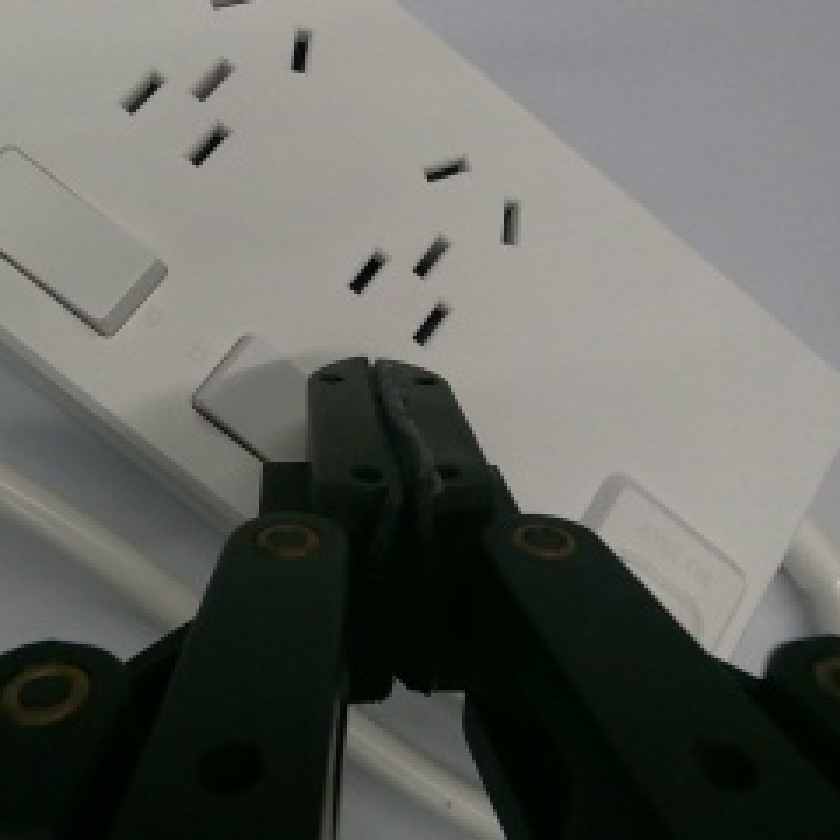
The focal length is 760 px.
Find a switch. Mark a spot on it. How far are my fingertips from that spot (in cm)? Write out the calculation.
Where the fingertips would meet: pixel (386, 433), depth ≈ 11.2 cm
Switch: pixel (22, 211), depth ≈ 10.8 cm
Forward = object depth - fingertip depth = 10.8 - 11.2 = -0.4 cm
Right of the fingertips ≈ -5.2 cm
Down from the fingertips ≈ -3.2 cm
Distance = sqrt(forward^2 + right^2 + down^2) = sqrt((-0.4)^2 + (-5.2)^2 + (-3.2)^2) = 6.1 cm
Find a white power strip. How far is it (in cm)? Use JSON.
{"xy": [218, 194], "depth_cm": 11.6}
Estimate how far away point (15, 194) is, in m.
0.109
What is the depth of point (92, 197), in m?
0.111
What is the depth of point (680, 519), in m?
0.120
